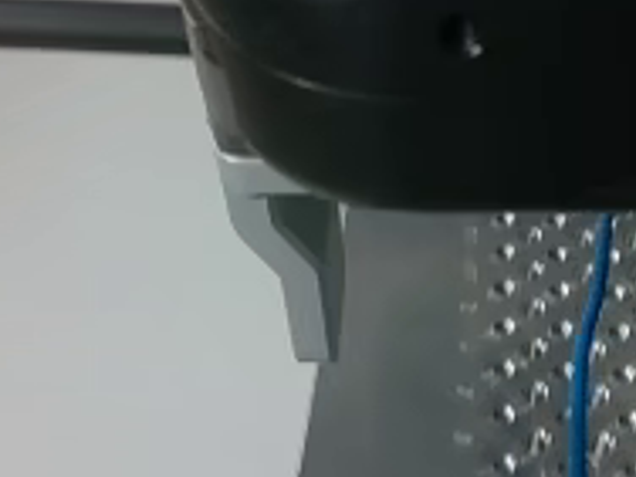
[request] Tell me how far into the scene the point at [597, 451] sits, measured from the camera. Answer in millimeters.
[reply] It's roughly 307 millimeters from the lens.
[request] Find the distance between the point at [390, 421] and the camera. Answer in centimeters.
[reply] Roughly 32.4 centimeters from the viewpoint.
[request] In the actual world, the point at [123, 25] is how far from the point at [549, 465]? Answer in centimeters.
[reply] I'd say 38.2 centimeters.
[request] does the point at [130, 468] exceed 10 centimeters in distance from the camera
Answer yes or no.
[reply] Yes
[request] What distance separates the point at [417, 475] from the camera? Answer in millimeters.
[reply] Estimated at 307 millimeters.
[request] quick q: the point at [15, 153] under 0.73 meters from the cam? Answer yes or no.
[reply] Yes
